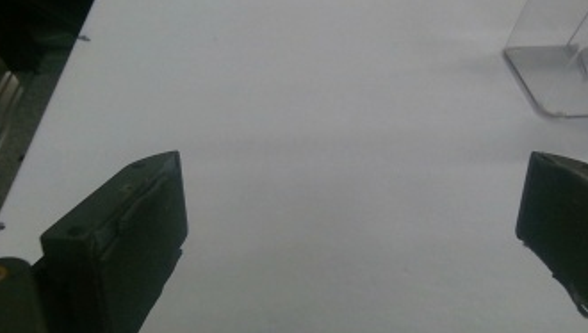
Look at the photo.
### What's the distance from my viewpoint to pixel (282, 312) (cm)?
13.3 centimetres

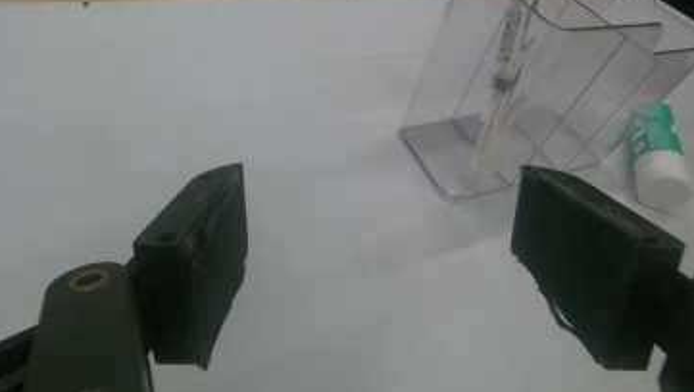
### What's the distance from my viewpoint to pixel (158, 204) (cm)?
18.5 centimetres

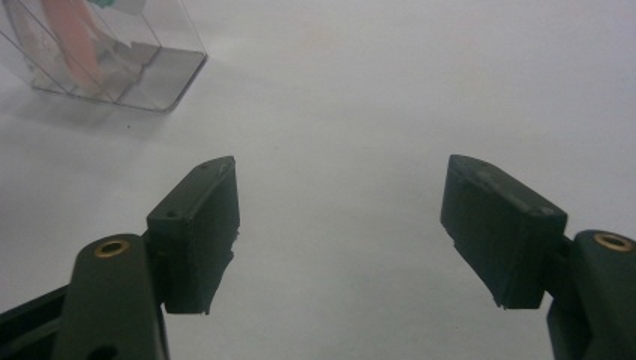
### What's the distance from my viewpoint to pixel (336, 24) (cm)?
23.5 centimetres

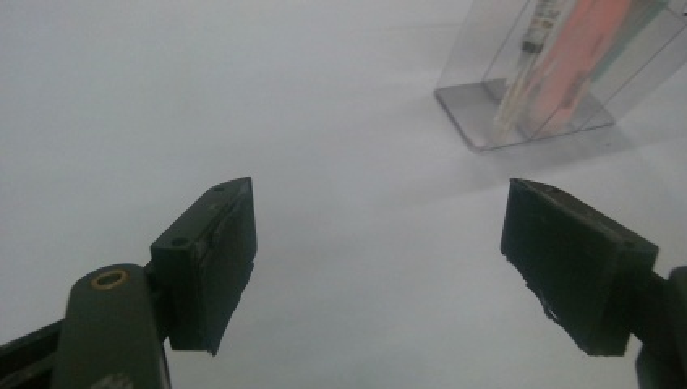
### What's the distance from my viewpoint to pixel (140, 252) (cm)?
15.6 centimetres

